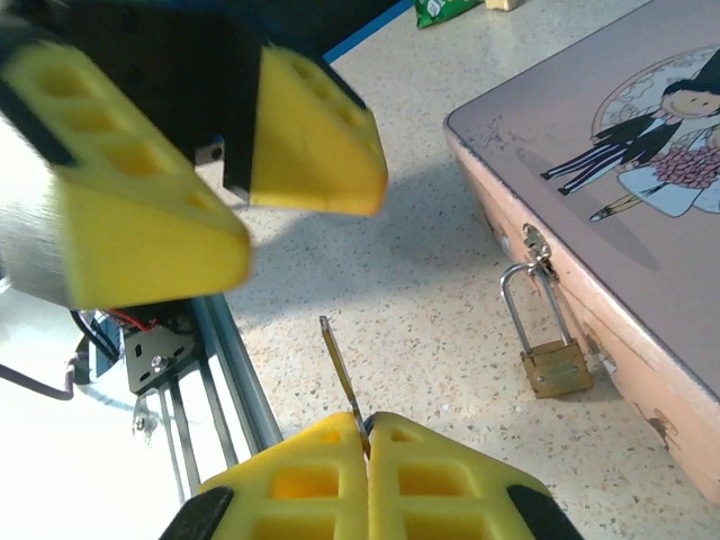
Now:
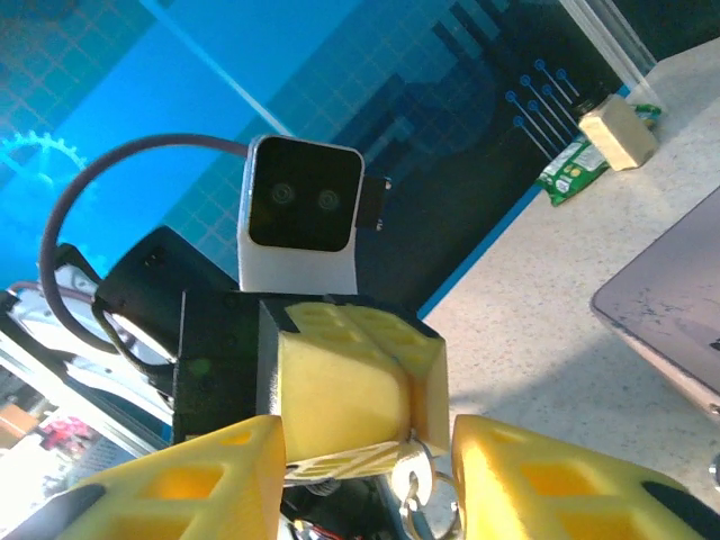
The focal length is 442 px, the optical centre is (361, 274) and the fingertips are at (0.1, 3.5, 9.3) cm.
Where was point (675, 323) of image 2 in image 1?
[516, 151]
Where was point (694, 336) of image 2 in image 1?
[529, 166]
